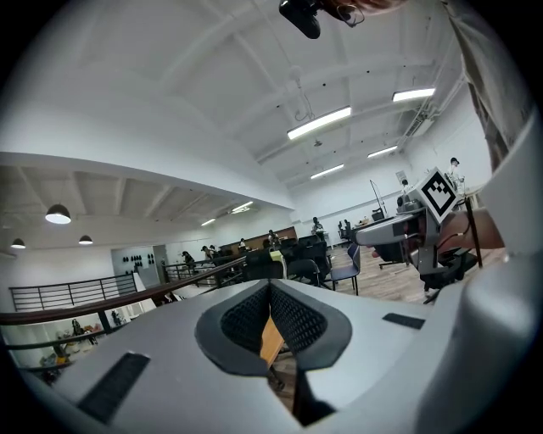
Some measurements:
Of the spot at pixel 262,187 and the spot at pixel 350,166, the one nearer the lens is the spot at pixel 262,187.
From the viewpoint of this photo, the spot at pixel 321,153 is 383 centimeters away.
For the spot at pixel 173,153 versus the spot at pixel 170,273, closer to the camera is the spot at pixel 173,153.
Straight-line distance, the spot at pixel 170,273 to the spot at pixel 212,235: 255 centimeters.
Along the camera's viewing axis, the spot at pixel 287,213 is 531 centimeters out.
